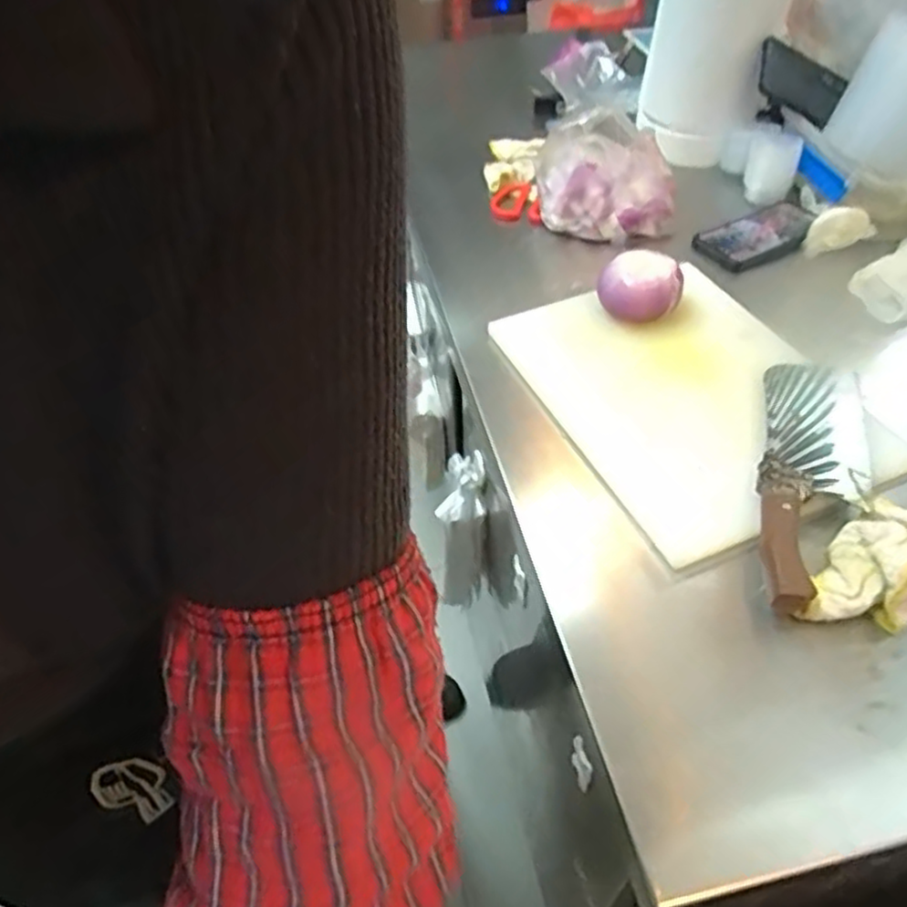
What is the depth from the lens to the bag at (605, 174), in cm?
92.3
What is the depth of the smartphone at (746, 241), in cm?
89.2
